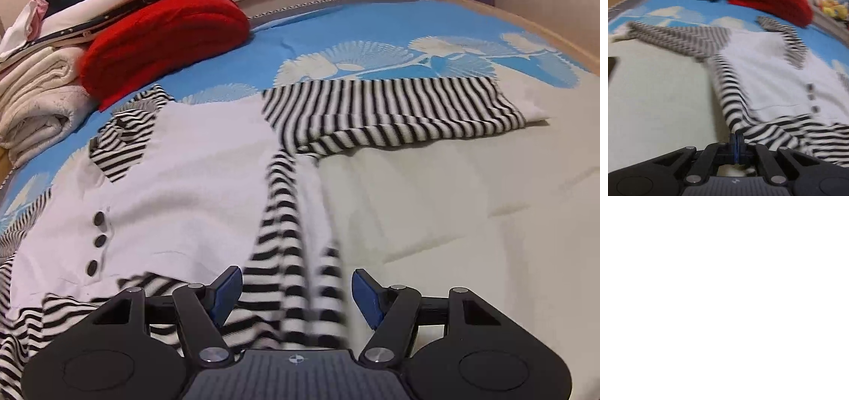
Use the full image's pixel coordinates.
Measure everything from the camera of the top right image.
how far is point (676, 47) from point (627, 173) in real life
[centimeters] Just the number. 31.9
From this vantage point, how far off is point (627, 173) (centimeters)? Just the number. 5.2
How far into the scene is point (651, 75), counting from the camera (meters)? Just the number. 0.266
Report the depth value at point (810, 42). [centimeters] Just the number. 60.0
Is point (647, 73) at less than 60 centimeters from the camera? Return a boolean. true
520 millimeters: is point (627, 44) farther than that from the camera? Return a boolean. false
